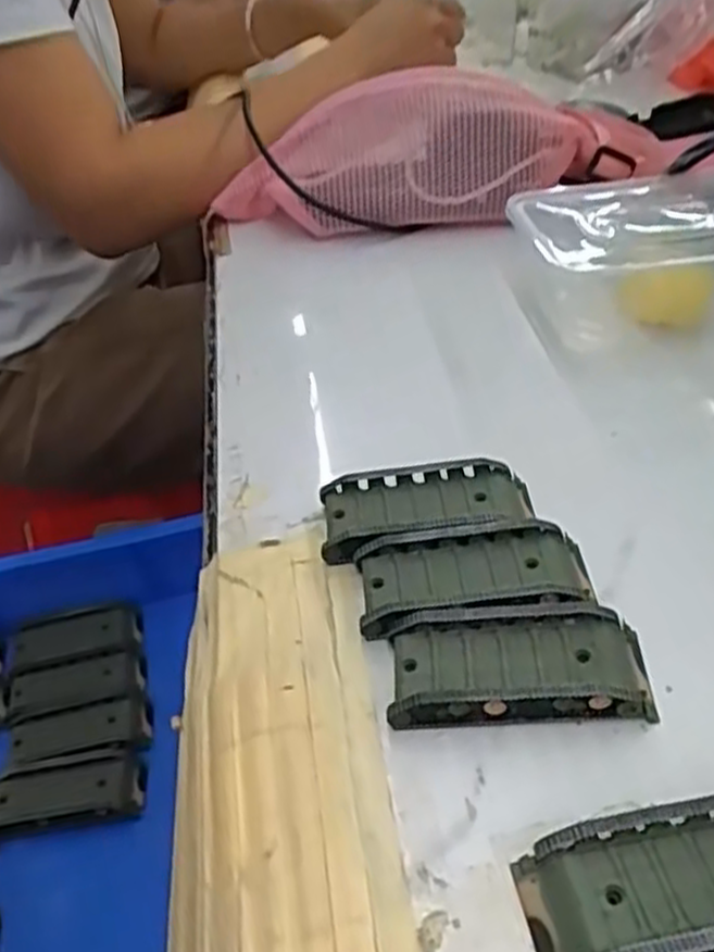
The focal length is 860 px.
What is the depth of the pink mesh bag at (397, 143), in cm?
63.4
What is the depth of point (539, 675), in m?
0.32
